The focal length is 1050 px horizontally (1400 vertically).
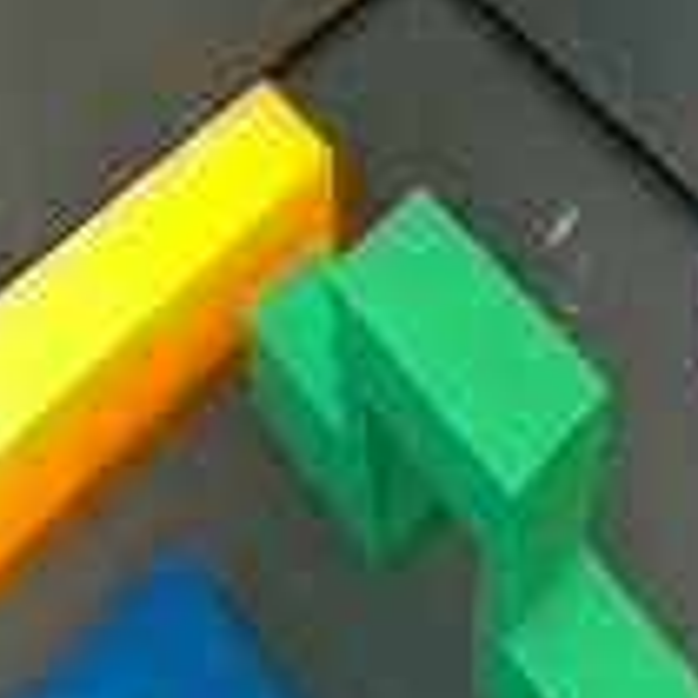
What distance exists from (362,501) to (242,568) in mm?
46

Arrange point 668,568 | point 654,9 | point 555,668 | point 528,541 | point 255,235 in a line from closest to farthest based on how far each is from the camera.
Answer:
1. point 528,541
2. point 555,668
3. point 668,568
4. point 255,235
5. point 654,9

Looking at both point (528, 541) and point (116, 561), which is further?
point (116, 561)

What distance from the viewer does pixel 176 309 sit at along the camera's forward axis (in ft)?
1.07

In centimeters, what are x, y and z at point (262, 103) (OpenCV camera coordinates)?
(-2.8, -6.2, 35.2)

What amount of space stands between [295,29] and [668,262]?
16.1cm

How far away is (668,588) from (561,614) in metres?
0.07

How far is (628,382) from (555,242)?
0.05 metres

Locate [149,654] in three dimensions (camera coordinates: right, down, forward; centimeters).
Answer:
(-5.1, 5.9, 27.7)

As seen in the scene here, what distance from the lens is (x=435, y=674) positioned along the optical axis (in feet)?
0.98

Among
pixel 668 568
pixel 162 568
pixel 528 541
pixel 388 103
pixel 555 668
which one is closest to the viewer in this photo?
pixel 528 541

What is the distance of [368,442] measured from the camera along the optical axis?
0.27m

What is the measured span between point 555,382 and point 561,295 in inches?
5.51

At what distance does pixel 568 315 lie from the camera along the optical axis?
13.90 inches

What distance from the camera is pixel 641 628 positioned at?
25.3 cm

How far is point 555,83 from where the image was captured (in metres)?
0.41

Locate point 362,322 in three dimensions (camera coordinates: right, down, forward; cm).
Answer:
(0.4, -0.5, 23.6)

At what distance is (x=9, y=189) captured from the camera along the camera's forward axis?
368mm

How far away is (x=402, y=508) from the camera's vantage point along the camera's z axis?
1.004 feet

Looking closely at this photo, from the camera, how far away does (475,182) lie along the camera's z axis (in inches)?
15.11

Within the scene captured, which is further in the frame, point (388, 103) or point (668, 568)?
point (388, 103)

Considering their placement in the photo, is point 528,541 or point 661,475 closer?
point 528,541

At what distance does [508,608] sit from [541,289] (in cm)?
13.2
